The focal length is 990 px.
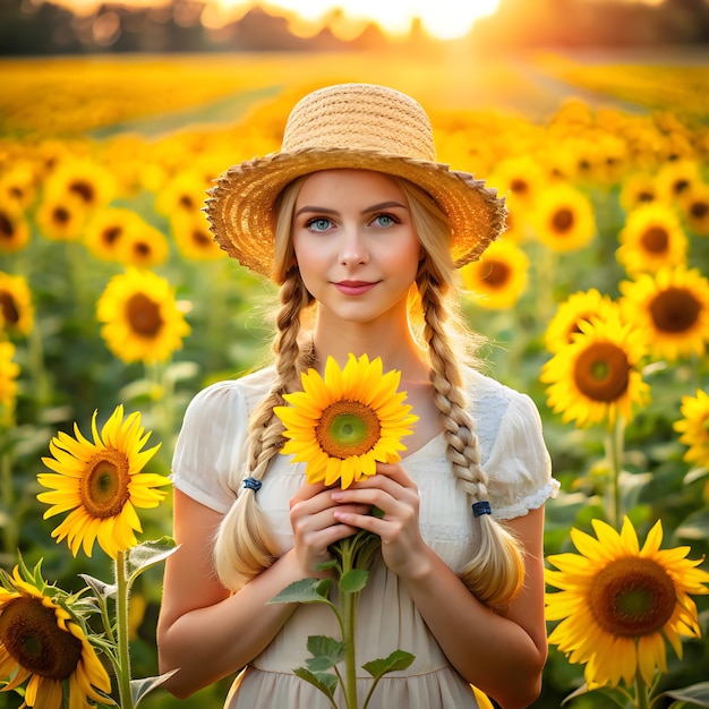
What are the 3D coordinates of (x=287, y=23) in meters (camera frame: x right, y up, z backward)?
(-0.39, 1.89, -5.64)

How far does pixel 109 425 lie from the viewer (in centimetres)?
148

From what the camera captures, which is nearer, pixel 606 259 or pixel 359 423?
pixel 359 423

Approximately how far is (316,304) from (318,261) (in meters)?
0.30

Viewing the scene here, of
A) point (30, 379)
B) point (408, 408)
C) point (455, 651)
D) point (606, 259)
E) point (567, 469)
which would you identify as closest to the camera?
point (408, 408)

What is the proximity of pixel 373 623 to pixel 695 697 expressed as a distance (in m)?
0.55

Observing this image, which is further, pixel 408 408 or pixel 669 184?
pixel 669 184

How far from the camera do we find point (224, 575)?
69.6 inches

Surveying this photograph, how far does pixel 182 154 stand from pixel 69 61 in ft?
3.28

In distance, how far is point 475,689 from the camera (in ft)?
6.18

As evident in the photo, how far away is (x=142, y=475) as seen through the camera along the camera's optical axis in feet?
4.87

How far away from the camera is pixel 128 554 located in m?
1.52

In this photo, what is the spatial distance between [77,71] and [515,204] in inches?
106

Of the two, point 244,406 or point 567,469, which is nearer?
point 244,406

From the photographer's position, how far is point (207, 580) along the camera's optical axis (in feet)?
6.11

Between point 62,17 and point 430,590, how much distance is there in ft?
15.8

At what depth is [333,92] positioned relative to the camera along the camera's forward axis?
1.78 meters

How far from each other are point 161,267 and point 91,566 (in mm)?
3185

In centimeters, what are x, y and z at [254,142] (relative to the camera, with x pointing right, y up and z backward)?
(-66, 140, -649)

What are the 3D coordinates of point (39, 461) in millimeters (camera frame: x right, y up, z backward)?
(-1350, -458, -4219)

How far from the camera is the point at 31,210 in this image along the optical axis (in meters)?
6.37

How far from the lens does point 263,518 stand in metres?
1.75

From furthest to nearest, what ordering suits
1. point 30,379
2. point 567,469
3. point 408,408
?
point 30,379
point 567,469
point 408,408
